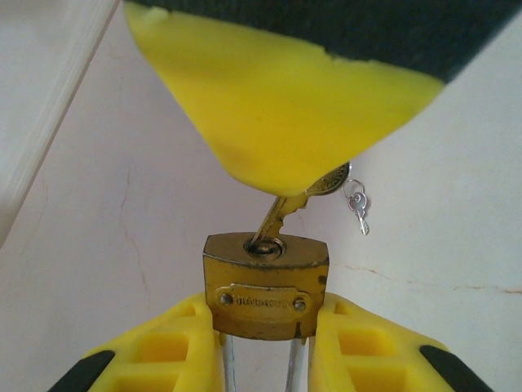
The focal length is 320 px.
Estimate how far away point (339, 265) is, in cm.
22.3
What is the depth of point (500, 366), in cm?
16.6
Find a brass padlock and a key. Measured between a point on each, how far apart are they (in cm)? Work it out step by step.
Brass padlock: pixel (265, 291), depth ~ 7.5 cm
Key: pixel (357, 202), depth ~ 23.2 cm
Offset across the image ~ 7.1 cm
Depth offset = 23.2 - 7.5 = 15.7 cm
Distance = sqrt(offset across the image**2 + depth offset**2) = sqrt(7.1**2 + 15.7**2) = 17.2 cm
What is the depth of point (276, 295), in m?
0.074
